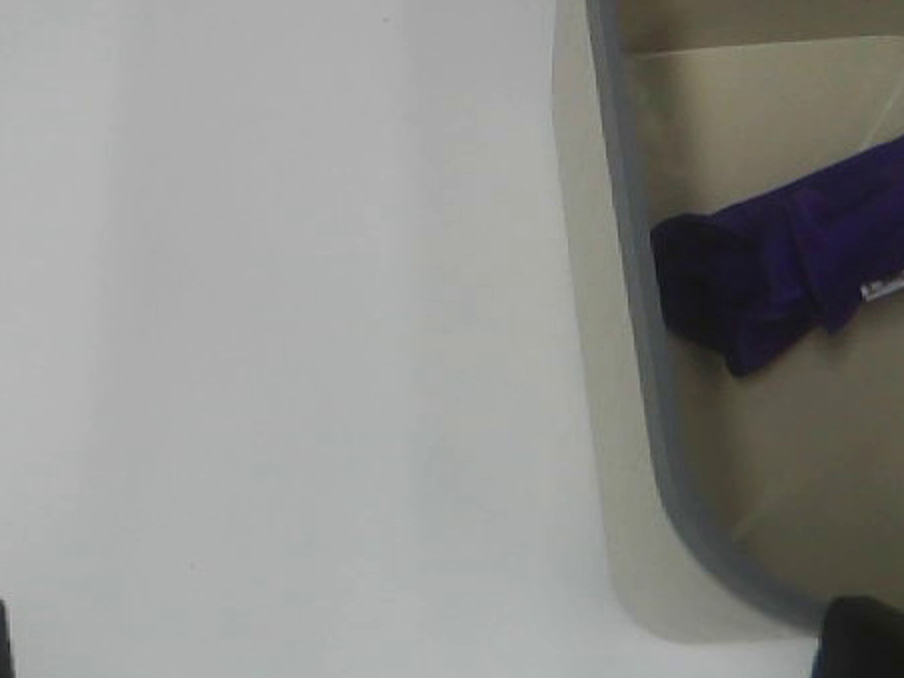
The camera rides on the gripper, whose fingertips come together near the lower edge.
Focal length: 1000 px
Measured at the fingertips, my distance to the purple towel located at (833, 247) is 35.0 centimetres.
